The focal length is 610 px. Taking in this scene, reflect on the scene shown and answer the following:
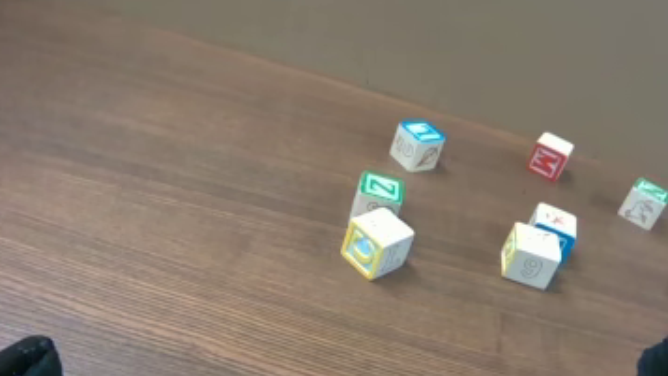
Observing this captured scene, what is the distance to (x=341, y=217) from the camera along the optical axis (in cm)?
42.9

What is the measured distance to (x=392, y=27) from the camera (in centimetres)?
59.0

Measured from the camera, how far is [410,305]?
36.9cm

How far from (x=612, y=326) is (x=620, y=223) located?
0.482 ft

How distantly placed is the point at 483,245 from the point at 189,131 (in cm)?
23.9

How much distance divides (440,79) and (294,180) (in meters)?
0.233

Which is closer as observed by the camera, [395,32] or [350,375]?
[350,375]

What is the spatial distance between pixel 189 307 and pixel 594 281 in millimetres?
284

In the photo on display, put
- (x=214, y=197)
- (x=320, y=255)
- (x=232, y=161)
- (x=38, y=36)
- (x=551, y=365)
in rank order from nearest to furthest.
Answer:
(x=551, y=365)
(x=320, y=255)
(x=214, y=197)
(x=232, y=161)
(x=38, y=36)

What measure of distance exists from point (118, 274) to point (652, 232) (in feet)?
1.411

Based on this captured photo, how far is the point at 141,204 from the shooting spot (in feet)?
1.280

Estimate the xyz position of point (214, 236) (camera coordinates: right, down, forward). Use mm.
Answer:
(-73, 30, 381)

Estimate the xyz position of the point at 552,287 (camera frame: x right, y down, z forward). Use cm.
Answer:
(15.2, 6.9, 41.8)

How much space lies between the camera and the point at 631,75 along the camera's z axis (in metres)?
0.571

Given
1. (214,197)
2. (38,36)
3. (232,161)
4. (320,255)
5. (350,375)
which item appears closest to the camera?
(350,375)

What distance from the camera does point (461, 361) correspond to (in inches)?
13.41

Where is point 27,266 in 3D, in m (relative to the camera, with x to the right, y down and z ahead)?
(-0.160, 0.041, 0.327)

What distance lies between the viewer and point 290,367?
12.25 inches

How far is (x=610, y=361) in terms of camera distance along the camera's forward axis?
36.8cm

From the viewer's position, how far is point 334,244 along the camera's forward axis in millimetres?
402

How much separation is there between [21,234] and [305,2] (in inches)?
13.99

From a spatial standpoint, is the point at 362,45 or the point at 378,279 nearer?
the point at 378,279
